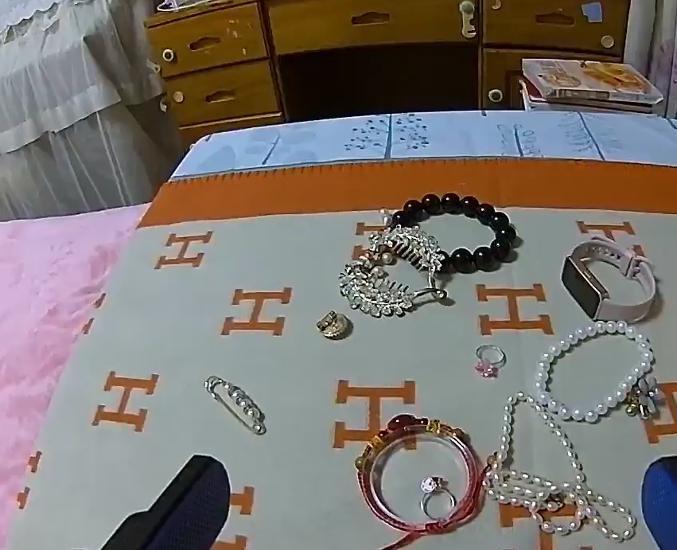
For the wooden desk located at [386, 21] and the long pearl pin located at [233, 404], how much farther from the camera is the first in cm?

Around 73.7cm, I think.

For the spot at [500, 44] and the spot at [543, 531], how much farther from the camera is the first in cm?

Around 80.1cm, I think.

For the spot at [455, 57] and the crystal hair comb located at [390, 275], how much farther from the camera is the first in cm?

Around 77.4cm, I think.

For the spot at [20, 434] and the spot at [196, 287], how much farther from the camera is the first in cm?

Around 9.6cm, I think.

